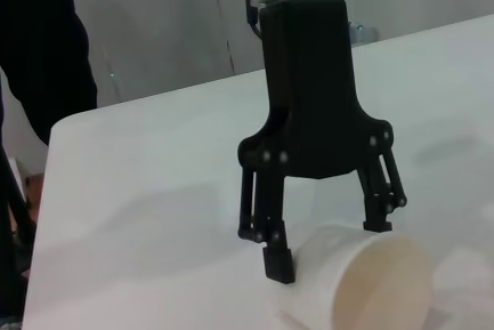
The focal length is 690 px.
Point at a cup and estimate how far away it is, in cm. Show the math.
Pixel: (361, 292)
Opposite edges: (300, 244), (422, 329)
Size in the image = √((422 - 300)² + (329 - 244)²) = 149 px
Physical size ≈ 8.2 cm
Depth = focal length × physical size / size in the image = 690 × 8.2 / 149 = 38.0 cm
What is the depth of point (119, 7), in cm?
199.7
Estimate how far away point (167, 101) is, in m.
0.758
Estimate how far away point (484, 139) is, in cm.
58.9
